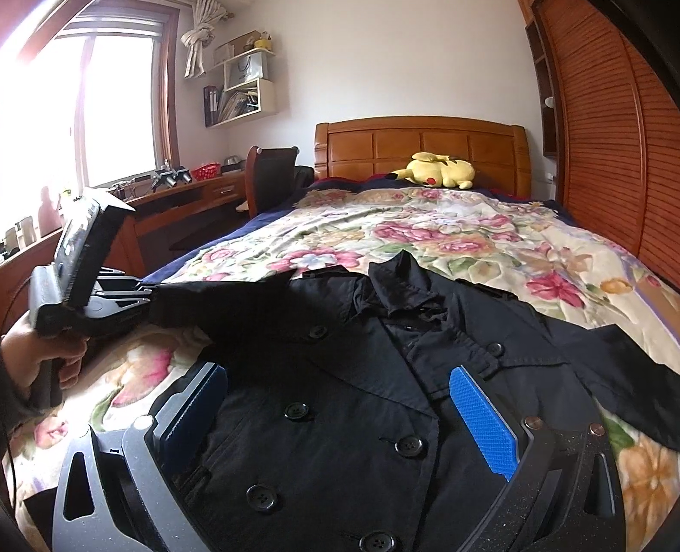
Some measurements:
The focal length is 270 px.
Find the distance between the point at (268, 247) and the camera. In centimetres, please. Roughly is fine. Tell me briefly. I'd say 75 centimetres.
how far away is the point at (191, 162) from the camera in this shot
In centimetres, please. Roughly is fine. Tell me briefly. About 166 centimetres.
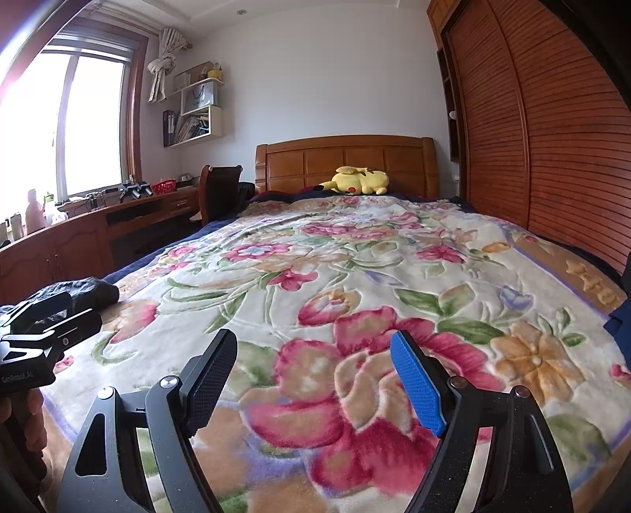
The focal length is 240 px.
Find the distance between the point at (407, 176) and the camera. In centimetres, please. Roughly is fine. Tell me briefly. I'd say 213 centimetres.
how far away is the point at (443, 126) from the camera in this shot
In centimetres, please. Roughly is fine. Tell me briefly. About 196 centimetres.
